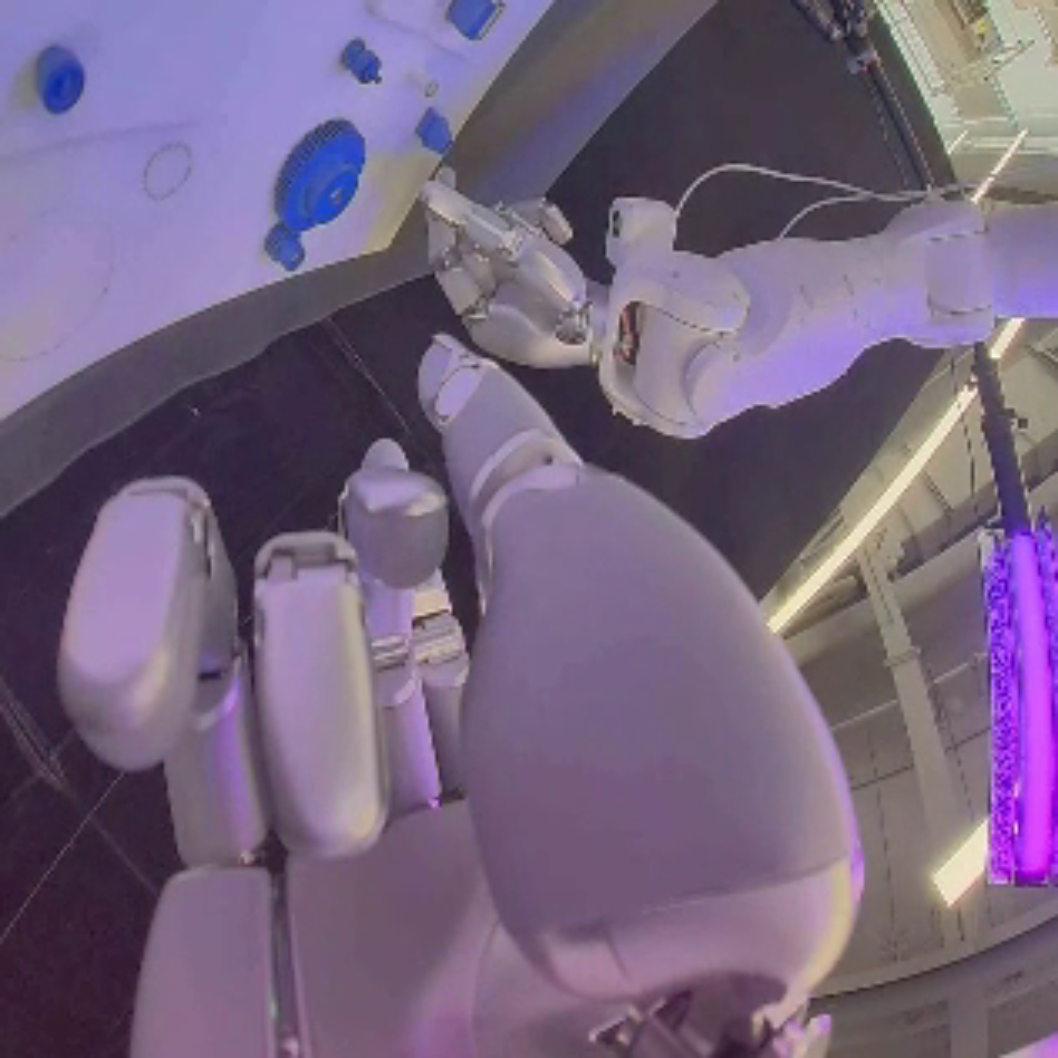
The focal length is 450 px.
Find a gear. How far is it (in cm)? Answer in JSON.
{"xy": [323, 172], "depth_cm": 20.9}
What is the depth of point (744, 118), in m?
0.635
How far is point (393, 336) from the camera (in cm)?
91.7
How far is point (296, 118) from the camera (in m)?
0.178
